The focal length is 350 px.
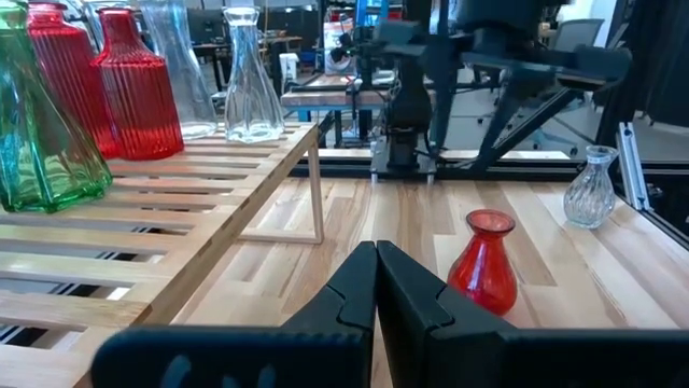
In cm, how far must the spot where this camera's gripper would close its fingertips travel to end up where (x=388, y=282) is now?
2.6

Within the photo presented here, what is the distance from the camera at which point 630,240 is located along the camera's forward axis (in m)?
0.467

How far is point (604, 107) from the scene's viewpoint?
587 millimetres

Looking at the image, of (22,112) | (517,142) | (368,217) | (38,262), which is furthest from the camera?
(517,142)

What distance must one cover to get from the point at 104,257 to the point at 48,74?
0.664 feet

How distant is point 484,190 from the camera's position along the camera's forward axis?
63.3 cm

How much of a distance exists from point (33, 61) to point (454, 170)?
2.007 ft

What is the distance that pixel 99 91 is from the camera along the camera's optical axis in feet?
1.019

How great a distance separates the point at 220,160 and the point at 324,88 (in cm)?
161.9

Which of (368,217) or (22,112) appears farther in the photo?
(368,217)

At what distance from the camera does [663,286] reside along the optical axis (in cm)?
38.5

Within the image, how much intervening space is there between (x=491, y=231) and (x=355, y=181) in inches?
15.57

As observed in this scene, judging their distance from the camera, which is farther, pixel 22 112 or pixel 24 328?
pixel 22 112

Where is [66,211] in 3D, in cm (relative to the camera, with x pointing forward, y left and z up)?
(23.2, 18.9, -1.0)

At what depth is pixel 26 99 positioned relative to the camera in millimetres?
223

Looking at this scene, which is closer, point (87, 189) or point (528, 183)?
point (87, 189)

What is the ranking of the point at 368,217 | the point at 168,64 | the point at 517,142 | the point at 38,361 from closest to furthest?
the point at 38,361 → the point at 168,64 → the point at 368,217 → the point at 517,142

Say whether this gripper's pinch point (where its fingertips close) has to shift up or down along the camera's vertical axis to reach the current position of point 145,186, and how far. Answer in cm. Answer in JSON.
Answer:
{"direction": "up", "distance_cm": 2.7}

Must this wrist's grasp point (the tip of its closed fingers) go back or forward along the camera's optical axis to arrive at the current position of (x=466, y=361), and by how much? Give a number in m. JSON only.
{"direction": "back", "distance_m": 0.063}

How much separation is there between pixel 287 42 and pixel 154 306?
546.7 centimetres

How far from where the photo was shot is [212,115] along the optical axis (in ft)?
1.343

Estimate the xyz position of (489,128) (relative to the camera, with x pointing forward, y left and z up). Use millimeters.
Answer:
(282, -116, 56)

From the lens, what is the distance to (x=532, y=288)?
391 millimetres

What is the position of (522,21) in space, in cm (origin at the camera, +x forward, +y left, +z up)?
(23.7, -12.1, 12.1)

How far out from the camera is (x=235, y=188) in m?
0.260

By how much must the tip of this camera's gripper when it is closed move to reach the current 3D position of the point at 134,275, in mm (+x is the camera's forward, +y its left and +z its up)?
(58, 113, -19)

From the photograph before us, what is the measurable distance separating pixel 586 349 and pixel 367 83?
182.4 cm
